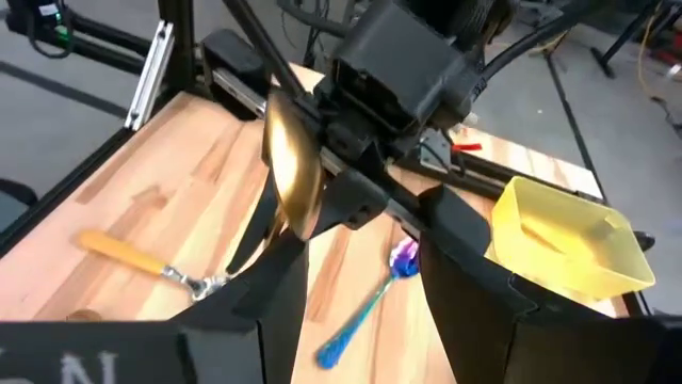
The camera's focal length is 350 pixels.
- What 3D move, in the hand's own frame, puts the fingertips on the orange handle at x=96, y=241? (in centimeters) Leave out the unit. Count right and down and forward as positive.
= [-26.2, 12.1, 21.8]
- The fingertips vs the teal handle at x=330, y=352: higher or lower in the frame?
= Higher.
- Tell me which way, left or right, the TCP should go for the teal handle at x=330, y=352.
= left
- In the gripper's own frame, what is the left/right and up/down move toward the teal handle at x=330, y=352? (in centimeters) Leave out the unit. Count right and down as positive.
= [-1.9, 21.8]
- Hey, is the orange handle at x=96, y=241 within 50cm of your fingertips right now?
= Yes.
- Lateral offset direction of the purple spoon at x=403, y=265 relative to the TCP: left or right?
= right
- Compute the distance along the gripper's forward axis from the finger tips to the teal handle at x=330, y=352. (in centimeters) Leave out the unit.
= 16.9
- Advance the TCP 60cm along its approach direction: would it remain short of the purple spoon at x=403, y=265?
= No.
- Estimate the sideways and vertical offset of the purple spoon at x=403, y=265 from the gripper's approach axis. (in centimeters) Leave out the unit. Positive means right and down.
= [6.6, 17.8]
